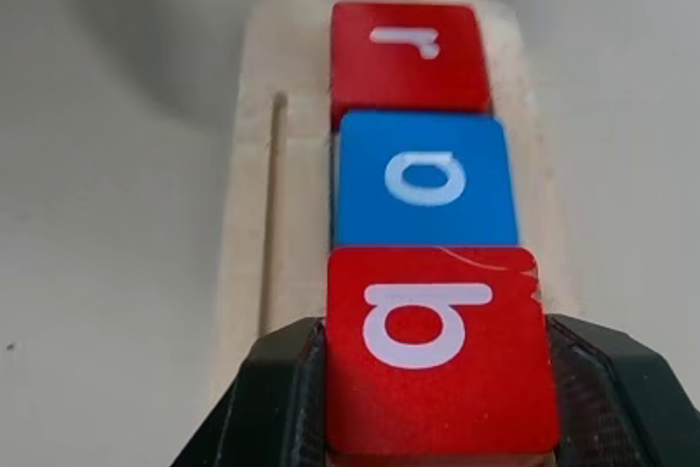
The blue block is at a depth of 11.4 cm.
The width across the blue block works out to 2.8 cm.
